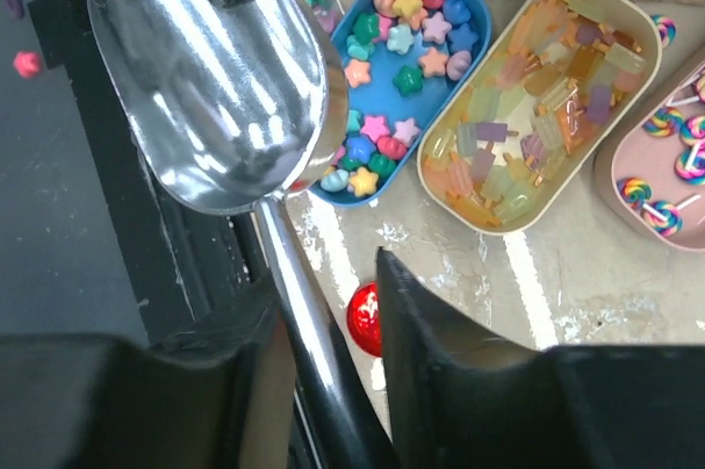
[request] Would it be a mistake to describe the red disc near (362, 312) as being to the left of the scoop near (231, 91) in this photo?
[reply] Yes
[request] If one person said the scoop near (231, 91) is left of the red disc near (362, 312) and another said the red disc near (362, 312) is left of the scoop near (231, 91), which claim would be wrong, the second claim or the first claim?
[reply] The second claim
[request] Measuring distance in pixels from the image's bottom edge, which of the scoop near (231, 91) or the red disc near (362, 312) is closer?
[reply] The red disc
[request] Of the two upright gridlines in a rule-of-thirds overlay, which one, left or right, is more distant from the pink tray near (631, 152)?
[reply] Left
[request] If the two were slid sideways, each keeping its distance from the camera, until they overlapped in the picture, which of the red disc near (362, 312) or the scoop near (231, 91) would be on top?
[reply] The scoop
